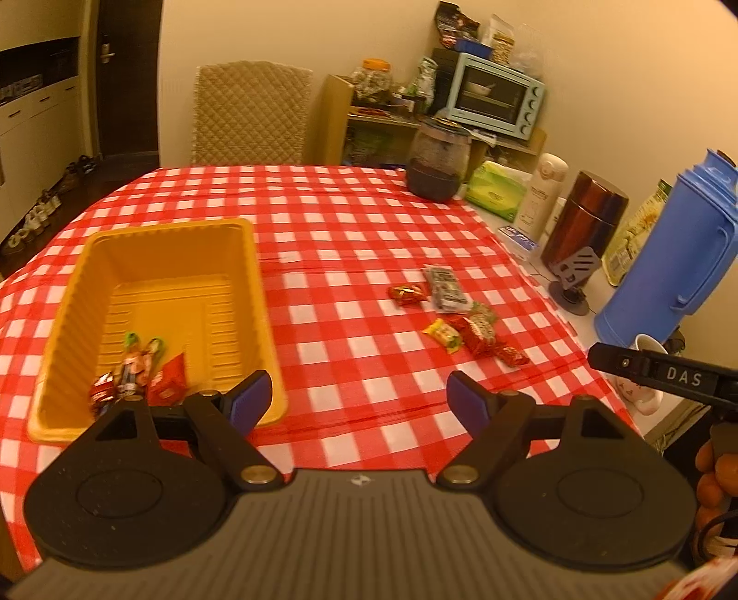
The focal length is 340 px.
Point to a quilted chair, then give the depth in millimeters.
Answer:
[252, 116], 1115 millimeters

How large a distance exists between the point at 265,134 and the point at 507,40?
1.080m

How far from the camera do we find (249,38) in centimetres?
107.7

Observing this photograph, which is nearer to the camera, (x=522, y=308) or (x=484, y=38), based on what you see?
(x=522, y=308)

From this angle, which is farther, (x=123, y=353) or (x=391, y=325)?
(x=391, y=325)

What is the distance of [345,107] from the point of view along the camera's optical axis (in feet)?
3.453

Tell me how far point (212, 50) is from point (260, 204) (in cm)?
107.1

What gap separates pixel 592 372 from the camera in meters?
0.388

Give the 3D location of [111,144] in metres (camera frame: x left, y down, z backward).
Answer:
(2.338, -1.387, -2.400)

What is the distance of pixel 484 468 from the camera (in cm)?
6.0

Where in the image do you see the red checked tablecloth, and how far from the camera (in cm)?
[351, 240], 52.8 cm

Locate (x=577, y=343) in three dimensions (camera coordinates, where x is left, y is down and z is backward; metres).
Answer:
(-0.327, 0.078, -0.437)

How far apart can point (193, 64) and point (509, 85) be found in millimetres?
1339

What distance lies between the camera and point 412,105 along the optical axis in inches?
45.98

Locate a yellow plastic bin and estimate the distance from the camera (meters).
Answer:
(162, 259), 0.375 meters

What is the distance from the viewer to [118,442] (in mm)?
60

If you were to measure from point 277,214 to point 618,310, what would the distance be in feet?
1.905

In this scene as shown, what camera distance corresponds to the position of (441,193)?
687 millimetres

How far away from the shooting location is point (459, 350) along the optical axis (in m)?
0.390

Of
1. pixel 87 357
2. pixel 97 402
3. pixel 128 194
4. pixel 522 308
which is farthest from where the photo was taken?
pixel 128 194
